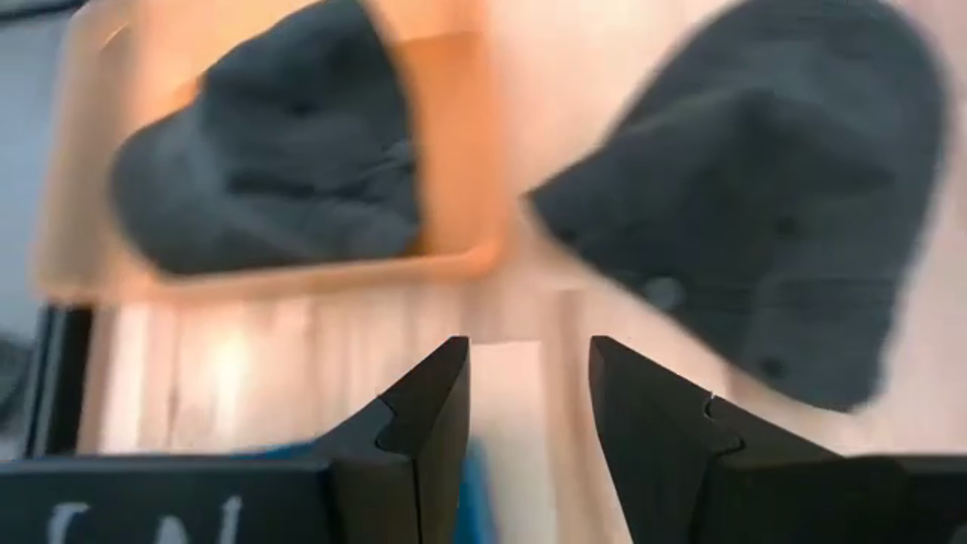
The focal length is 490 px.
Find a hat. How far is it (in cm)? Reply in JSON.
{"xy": [263, 180], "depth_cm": 26.0}
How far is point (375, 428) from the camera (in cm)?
6.6
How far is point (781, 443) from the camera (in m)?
0.06
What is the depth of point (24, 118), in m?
0.38
